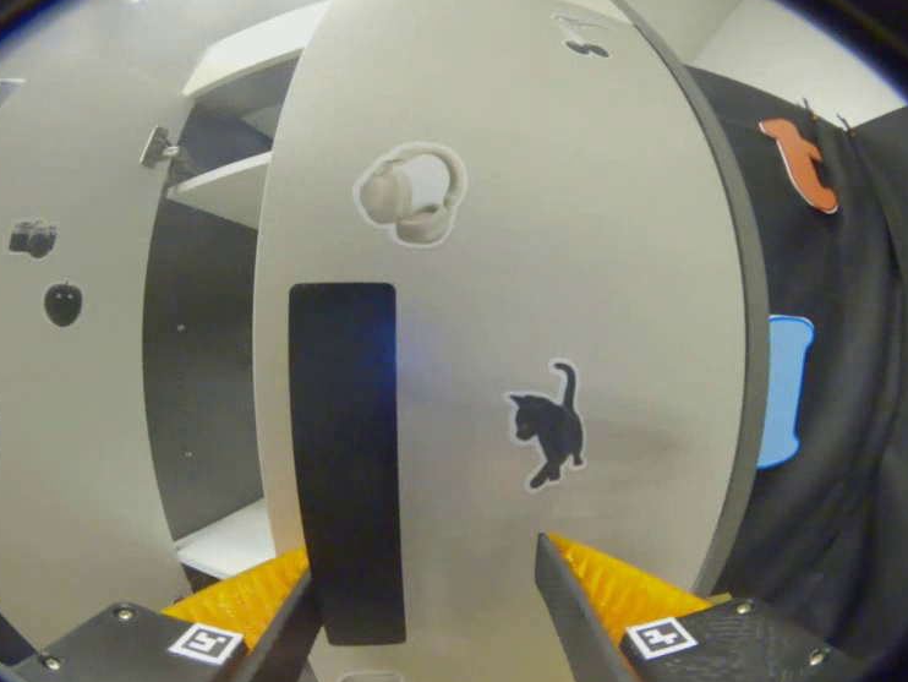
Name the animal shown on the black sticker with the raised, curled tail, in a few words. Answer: A cat
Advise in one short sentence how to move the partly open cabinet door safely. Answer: Hold it by the long black handle and move it slowly, keeping the gripper clear of the door's edges.
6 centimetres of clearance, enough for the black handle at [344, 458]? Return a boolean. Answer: True
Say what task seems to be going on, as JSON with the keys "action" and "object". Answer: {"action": "opening or closing", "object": "cabinet door"}
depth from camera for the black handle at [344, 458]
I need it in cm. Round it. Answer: Approximately 11 centimetres
